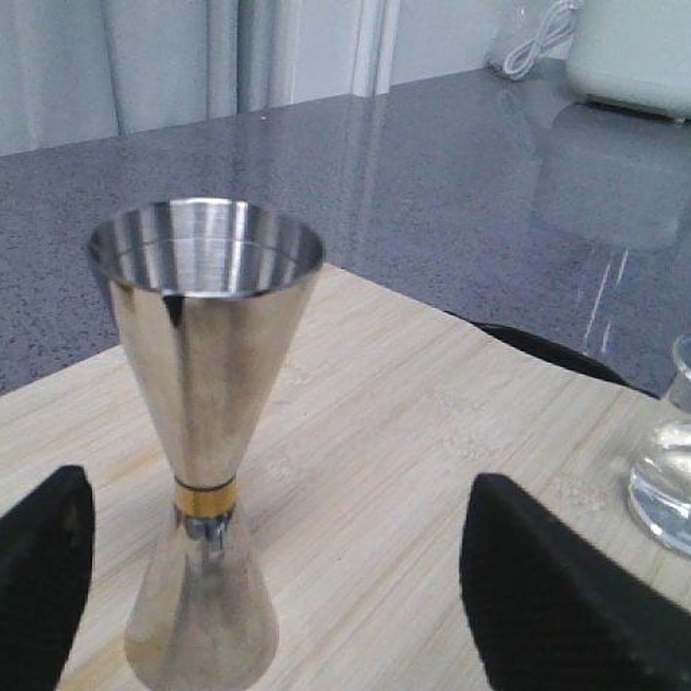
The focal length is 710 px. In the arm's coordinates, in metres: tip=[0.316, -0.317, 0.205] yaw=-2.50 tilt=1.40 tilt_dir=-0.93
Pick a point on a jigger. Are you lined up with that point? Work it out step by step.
Jigger: at (206, 432)
Going straight down, the gripper lands: below the picture
Error right in the picture ~ -0.014 m
Error up in the picture ~ 0.029 m
Picture right, in the arm's axes = (cos(yaw), sin(yaw)) = (cos(-2.50), sin(-2.50)) = (-0.801, -0.598)
Picture up, in the arm's axes = (-sin(yaw), cos(yaw)) = (0.598, -0.801)
Move = error right * picture right + error up * picture up = -0.014 * (-0.801, -0.598) + 0.029 * (0.598, -0.801) = (0.029, -0.015) m
Goal = tip + move = (0.316, -0.317) + (0.029, -0.015) = (0.345, -0.332) m
Length of the move = sqrt(0.029**2 + (-0.015)**2) = 0.033 m
Lined up (within 0.02 m)? 0.033 >= 0.02, so no
